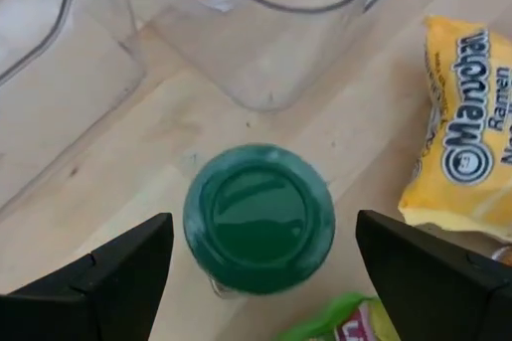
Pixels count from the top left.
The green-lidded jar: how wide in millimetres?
Roughly 45 millimeters.
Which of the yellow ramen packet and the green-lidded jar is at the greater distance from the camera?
The yellow ramen packet.
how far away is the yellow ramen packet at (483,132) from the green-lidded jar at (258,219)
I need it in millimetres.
Roughly 147 millimeters.
